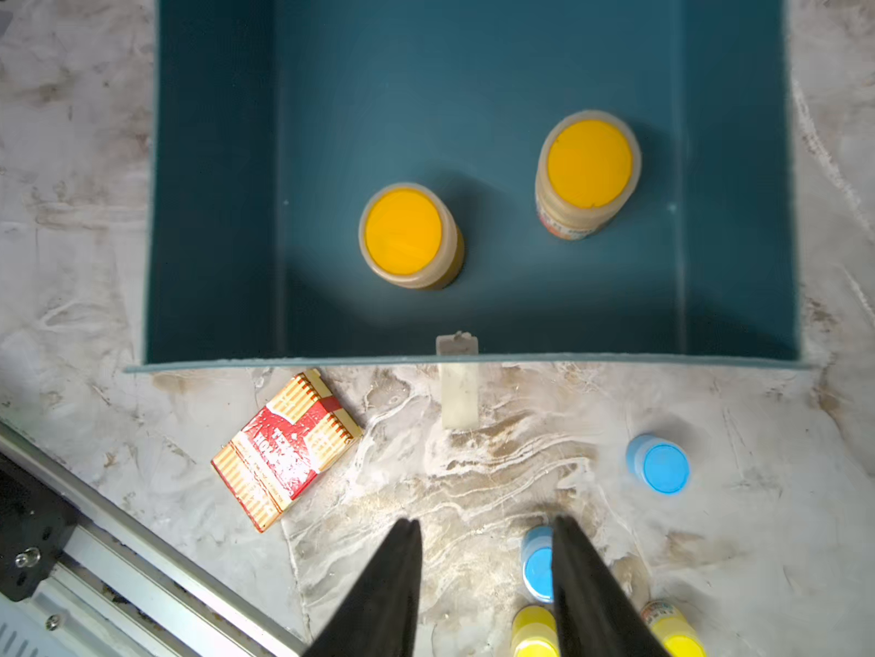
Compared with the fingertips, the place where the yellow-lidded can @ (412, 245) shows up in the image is higher.
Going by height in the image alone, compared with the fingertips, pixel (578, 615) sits lower.
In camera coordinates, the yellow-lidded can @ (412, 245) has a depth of 13 centimeters.
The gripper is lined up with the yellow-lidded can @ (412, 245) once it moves 3 centimeters left and 5 centimeters up.
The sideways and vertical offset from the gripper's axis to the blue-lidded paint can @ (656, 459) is 11 centimeters right and 9 centimeters down.
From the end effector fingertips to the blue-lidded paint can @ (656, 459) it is 19 centimeters.
